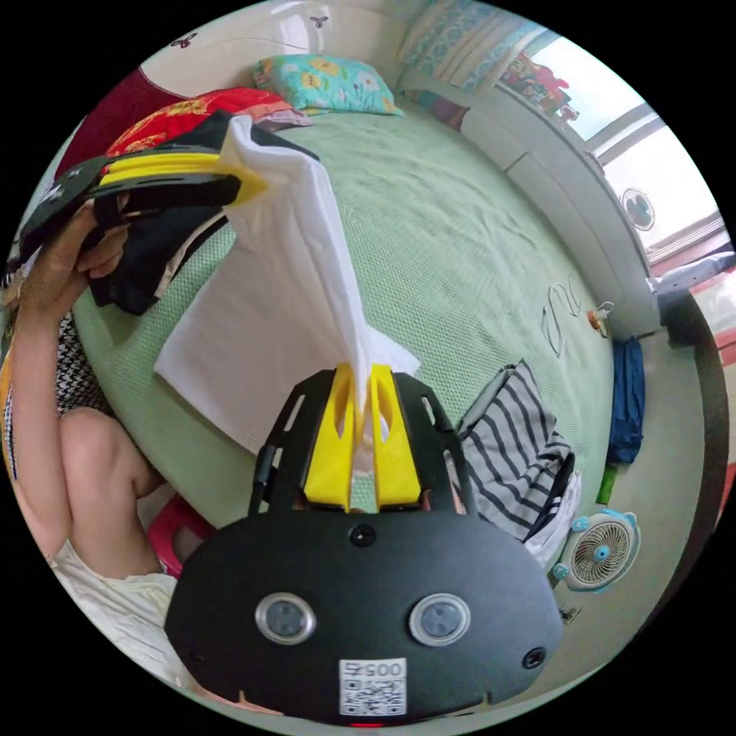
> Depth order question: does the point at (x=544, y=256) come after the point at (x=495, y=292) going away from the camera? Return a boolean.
true
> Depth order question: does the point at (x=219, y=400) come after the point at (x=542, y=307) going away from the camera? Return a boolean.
false
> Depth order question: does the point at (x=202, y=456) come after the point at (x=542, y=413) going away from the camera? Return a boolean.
false
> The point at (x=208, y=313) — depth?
19.8 centimetres
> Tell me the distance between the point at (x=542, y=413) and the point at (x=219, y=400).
45.6 centimetres
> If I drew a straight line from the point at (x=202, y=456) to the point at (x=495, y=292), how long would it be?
52.9 centimetres
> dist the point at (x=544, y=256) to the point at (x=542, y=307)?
29.7 centimetres
